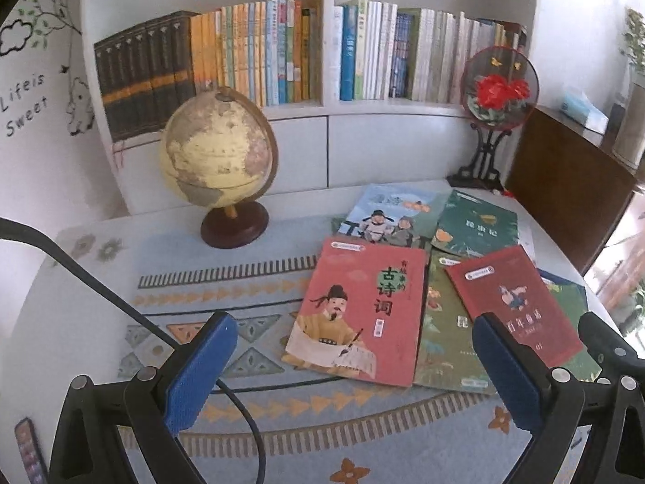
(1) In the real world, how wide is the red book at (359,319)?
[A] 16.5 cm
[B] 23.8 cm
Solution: A
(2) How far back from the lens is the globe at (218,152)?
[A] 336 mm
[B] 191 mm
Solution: A
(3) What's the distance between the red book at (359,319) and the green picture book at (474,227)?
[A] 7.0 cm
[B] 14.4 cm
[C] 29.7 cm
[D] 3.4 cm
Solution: C
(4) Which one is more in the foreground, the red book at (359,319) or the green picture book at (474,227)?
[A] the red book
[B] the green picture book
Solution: A
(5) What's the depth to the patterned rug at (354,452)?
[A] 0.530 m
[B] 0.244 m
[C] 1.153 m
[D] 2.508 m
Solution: B
